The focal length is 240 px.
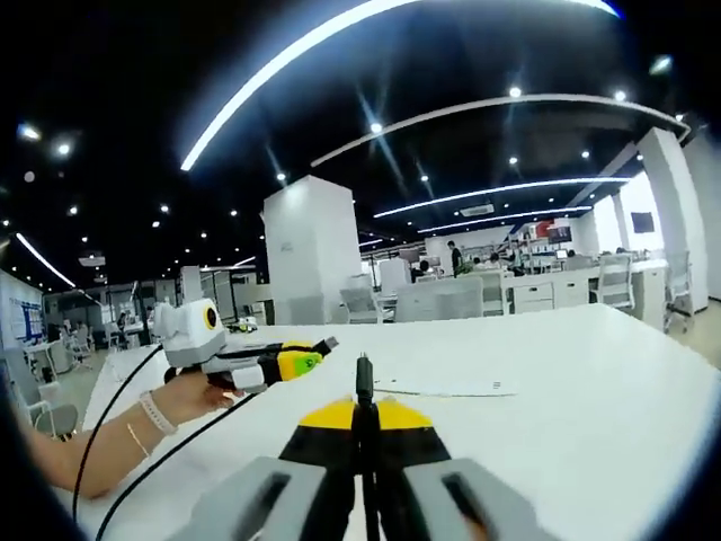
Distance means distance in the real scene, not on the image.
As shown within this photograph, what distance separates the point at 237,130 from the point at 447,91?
244.8 cm

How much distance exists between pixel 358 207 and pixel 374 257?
3.996 feet

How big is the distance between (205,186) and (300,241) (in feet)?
6.444

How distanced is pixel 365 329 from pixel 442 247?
450.3 centimetres

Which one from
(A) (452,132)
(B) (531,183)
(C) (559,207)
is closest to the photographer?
(A) (452,132)

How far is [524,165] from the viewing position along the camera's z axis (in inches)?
127.65

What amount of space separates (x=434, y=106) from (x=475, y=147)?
1238mm

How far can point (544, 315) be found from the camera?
66.6 centimetres

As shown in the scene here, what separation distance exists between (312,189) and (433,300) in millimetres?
2548

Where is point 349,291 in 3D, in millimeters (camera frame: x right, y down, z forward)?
(-156, 40, 2685)

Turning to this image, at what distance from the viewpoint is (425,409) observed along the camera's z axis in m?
0.321

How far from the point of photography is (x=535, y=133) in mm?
2254

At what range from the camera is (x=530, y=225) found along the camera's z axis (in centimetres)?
469.1

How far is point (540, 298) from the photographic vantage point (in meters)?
1.673

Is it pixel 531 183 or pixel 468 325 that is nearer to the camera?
pixel 468 325

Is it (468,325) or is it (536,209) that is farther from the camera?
(536,209)

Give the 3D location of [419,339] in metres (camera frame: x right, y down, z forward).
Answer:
(0.177, 0.164, 0.723)

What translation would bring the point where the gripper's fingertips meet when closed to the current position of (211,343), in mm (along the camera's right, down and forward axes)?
(-182, 7, 94)

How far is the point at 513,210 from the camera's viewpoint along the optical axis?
4.704 meters

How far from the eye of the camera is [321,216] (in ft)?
10.037

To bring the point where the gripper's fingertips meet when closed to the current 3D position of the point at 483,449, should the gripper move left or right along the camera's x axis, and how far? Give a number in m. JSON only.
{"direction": "right", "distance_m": 0.125}

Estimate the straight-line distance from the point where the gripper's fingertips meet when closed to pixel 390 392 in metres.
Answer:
0.311

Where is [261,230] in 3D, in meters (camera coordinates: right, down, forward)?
(-2.411, -1.362, 5.150)

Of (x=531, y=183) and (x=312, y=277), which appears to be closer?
(x=312, y=277)

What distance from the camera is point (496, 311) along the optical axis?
6.204 ft

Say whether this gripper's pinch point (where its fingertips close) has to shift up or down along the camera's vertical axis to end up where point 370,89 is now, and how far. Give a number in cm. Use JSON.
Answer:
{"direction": "up", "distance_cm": 214.7}

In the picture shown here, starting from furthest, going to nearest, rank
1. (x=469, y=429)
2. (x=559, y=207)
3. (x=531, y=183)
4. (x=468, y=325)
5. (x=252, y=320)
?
(x=559, y=207), (x=531, y=183), (x=252, y=320), (x=468, y=325), (x=469, y=429)
